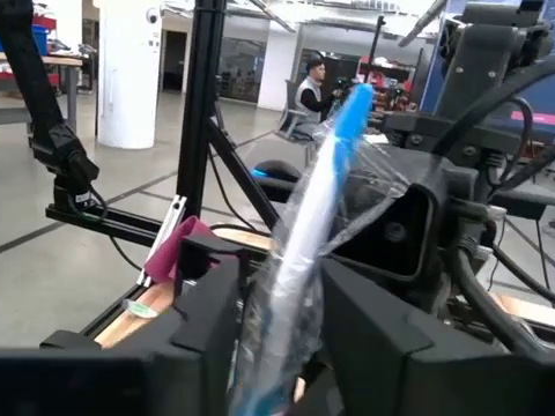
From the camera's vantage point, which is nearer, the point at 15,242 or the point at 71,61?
the point at 15,242

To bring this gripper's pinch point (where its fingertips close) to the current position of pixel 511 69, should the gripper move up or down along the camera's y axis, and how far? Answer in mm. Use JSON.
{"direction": "up", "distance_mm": 131}

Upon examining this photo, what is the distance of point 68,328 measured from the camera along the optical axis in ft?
5.115

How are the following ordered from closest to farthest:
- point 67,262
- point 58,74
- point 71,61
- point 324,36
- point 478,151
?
point 478,151, point 67,262, point 71,61, point 58,74, point 324,36

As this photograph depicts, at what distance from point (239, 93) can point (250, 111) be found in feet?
1.107

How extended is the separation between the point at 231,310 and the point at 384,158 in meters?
0.106

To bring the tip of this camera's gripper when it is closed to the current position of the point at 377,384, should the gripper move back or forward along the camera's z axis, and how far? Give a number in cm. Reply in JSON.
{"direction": "back", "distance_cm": 3.9}

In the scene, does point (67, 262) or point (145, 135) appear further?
point (145, 135)

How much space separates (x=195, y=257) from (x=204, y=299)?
0.126 metres

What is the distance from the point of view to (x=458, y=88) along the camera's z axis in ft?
1.025

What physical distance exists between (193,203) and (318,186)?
512 millimetres

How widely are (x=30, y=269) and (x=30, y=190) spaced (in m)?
1.256

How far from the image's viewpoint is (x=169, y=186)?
132.03 inches

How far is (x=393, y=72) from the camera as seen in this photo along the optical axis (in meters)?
4.814

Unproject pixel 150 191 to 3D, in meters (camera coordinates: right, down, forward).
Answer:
(-1.084, -0.144, 3.131)

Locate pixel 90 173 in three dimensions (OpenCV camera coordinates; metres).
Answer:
(-0.336, -0.062, 0.648)

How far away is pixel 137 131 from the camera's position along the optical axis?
161.30 inches

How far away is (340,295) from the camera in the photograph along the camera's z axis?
88mm

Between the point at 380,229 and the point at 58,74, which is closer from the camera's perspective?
the point at 380,229

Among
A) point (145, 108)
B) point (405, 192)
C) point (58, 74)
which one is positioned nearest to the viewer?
point (405, 192)

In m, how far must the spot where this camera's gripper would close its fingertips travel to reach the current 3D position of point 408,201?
0.069

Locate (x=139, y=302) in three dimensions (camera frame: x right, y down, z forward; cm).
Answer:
(-18.4, 12.5, 48.6)

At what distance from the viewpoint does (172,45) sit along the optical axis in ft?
18.083

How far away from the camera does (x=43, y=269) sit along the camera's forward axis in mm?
1917

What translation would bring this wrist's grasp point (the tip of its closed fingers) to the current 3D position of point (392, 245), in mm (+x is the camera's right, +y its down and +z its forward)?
(47, -3, 51)

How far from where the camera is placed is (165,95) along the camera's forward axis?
232.37 inches

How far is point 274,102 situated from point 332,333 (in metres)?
5.451
